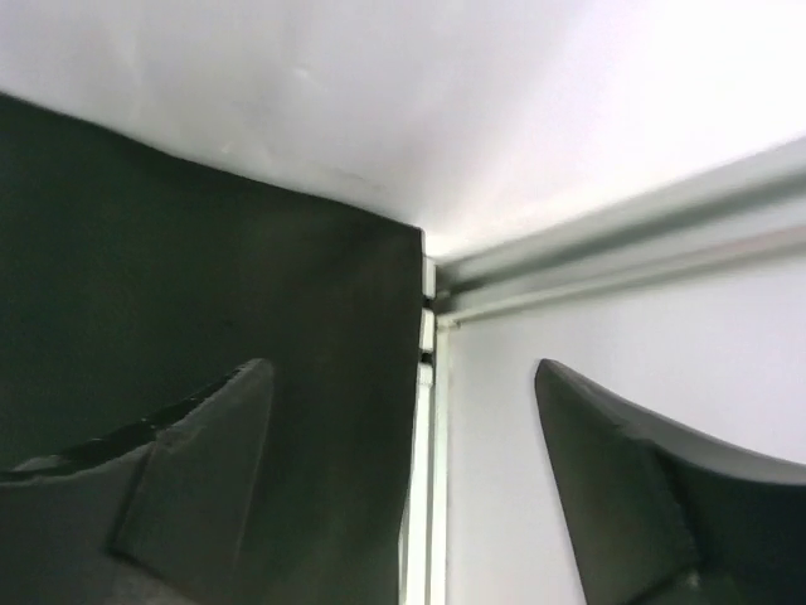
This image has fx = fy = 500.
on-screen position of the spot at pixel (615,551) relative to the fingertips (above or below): below
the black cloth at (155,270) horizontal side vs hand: left
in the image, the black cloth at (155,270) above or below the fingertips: above
